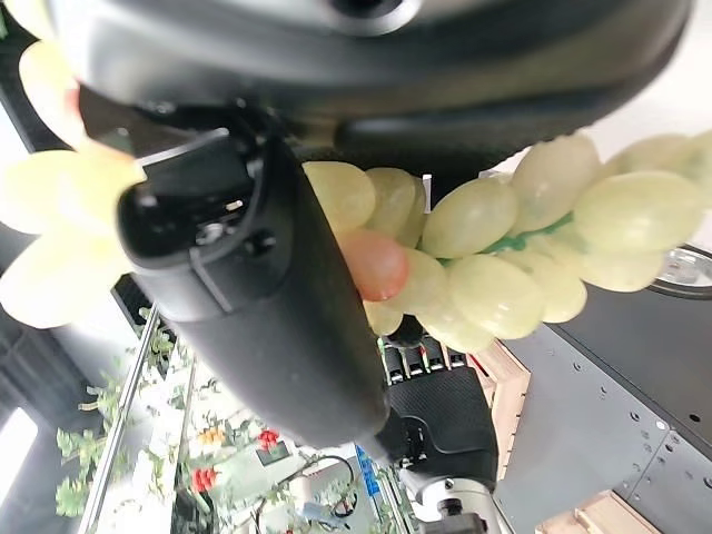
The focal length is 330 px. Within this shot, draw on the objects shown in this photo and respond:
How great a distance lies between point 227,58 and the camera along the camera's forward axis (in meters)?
0.046

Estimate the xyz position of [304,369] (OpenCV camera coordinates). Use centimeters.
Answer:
(-1.0, 2.0, 7.0)

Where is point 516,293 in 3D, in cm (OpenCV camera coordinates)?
(5.3, 0.5, 10.8)

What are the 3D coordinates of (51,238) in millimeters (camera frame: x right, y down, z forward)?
(-75, -10, 83)

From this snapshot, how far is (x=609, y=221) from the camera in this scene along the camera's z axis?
3.82 inches

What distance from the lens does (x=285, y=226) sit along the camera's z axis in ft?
0.187

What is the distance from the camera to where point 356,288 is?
8.6 cm

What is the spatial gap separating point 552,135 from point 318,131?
4.7cm

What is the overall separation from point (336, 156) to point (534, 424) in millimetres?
680

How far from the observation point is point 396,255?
0.319ft

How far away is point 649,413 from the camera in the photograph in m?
0.416

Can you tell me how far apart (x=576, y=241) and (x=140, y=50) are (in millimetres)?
122

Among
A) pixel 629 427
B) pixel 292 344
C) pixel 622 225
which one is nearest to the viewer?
pixel 292 344

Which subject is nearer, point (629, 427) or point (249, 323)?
point (249, 323)

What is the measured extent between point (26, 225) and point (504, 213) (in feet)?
0.444

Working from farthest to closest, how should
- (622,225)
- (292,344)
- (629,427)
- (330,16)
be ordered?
(629,427), (622,225), (292,344), (330,16)

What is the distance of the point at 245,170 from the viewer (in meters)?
0.055

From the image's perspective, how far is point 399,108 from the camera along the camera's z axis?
58 mm

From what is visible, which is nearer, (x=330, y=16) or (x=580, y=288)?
(x=330, y=16)

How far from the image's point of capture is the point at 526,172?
10.5 cm

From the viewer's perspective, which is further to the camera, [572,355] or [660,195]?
[572,355]
